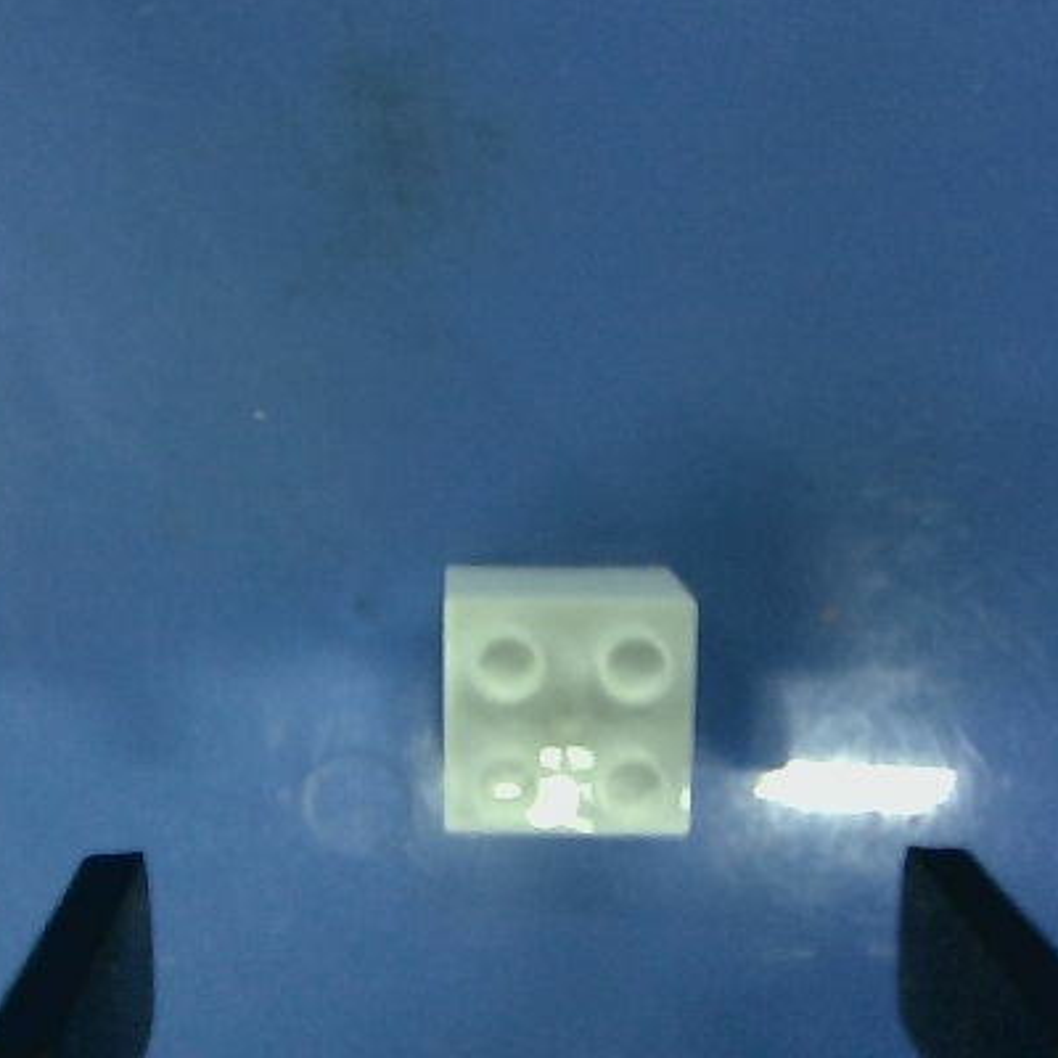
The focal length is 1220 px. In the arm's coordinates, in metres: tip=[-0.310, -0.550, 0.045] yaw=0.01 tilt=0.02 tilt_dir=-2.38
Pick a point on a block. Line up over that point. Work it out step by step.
Block: pixel (572, 662)
Going straight down, the gripper lands at: (527, 847)
Error right in the picture ≈ 0.007 m
Error up in the picture ≈ 0.025 m
Picture right, in the arm's axes = (cos(yaw), sin(yaw)) = (cos(0.01), sin(0.01)) = (1.000, 0.010)
Picture up, in the arm's axes = (-sin(yaw), cos(yaw)) = (-0.010, 1.000)
Move = error right × picture right + error up × picture up = 0.007 × (1.000, 0.010) + 0.025 × (-0.010, 1.000) = (0.007, 0.025) m
Goal = tip + move = (-0.310, -0.550) + (0.007, 0.025) = (-0.303, -0.525) m
Distance to move = √(0.007² + 0.025²) = 0.026 m
Lined up before the move (within 0.02 m)? 0.026 ≥ 0.02, so no
